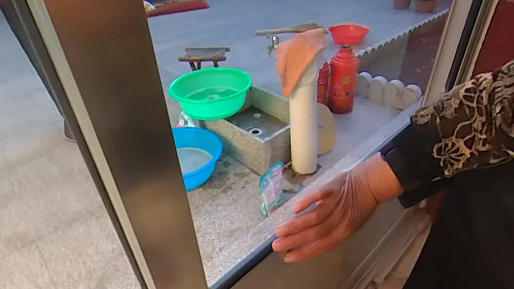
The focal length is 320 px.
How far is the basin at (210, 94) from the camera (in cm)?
154.7
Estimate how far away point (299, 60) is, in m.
1.115
